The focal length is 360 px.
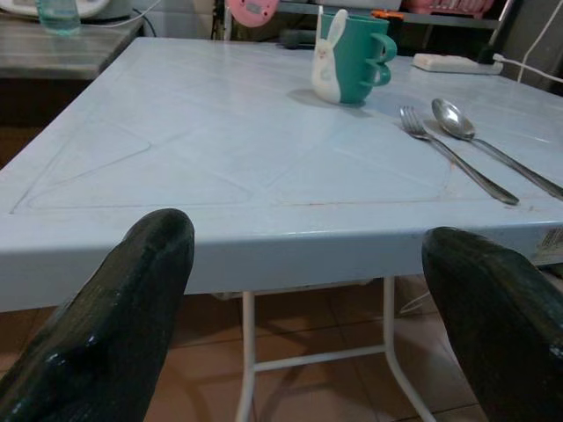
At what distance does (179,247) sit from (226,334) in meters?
0.968

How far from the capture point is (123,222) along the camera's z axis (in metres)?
0.204

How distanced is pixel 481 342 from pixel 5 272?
0.213 meters

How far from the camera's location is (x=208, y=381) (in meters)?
0.874

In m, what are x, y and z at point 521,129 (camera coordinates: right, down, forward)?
(0.282, -0.099, 0.428)

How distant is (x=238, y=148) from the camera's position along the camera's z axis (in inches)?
12.22

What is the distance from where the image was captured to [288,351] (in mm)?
959

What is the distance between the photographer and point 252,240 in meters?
0.206

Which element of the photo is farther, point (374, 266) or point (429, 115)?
point (429, 115)

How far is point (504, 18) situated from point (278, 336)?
3.423ft

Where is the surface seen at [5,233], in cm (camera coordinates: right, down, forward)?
(-14.7, 1.1, 18.6)

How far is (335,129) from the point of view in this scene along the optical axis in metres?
0.372

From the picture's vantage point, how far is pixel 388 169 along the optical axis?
0.302 m

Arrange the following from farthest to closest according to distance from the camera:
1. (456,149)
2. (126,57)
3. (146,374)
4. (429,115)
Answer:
(126,57)
(429,115)
(456,149)
(146,374)

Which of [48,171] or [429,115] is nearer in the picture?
[48,171]

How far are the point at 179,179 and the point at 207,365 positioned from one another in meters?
0.786

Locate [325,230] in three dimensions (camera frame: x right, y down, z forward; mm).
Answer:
(24, 12, 219)

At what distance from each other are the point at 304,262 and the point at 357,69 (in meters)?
0.276

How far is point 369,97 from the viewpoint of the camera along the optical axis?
49.1 centimetres

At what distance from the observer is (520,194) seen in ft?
0.932

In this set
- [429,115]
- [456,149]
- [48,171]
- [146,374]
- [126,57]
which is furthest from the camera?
[126,57]

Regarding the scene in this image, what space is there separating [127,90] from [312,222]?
0.339m

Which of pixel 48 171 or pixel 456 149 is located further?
pixel 456 149
